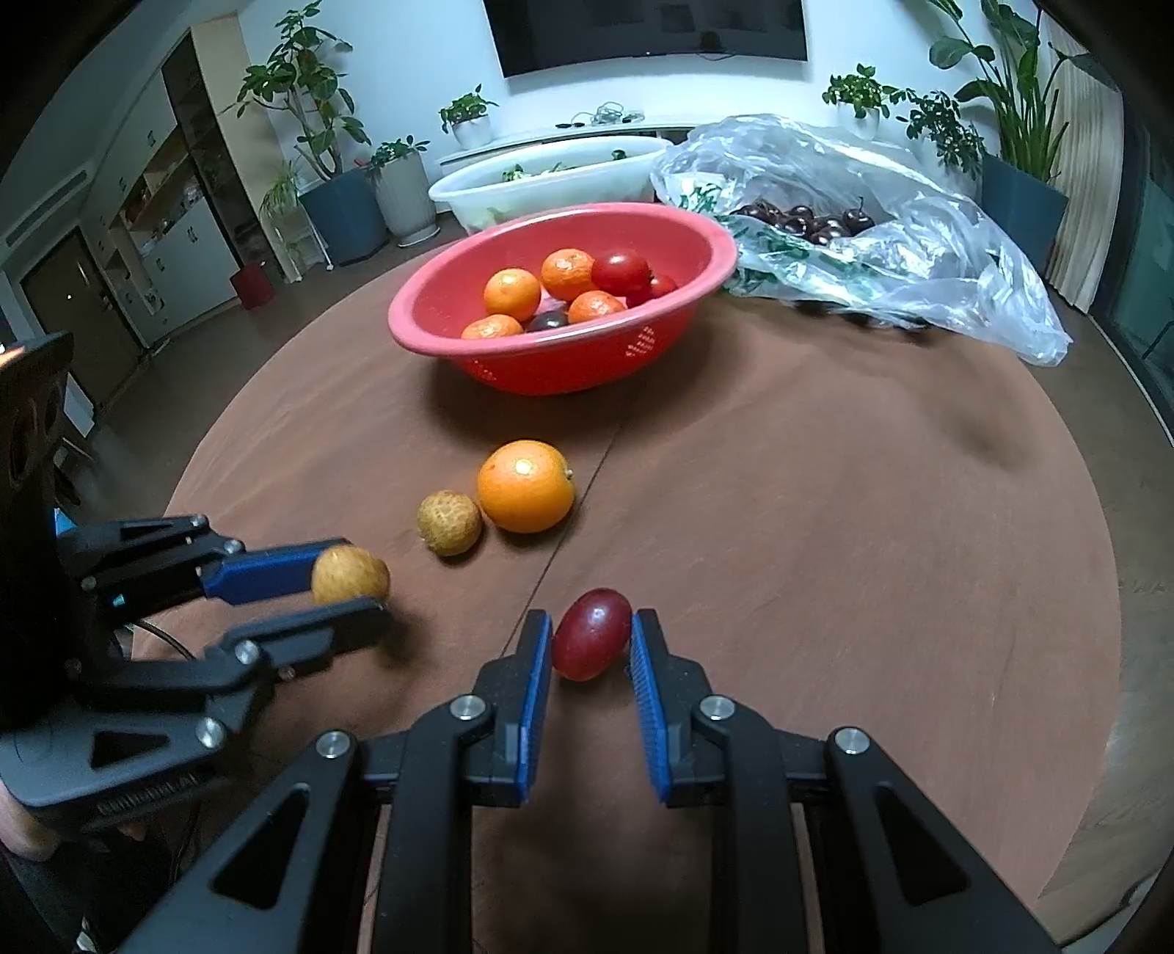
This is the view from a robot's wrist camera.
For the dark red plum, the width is two centimetres.
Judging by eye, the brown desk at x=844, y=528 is sixteen centimetres from the camera.
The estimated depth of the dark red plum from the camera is twelve centimetres.
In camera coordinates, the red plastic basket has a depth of twenty centimetres.
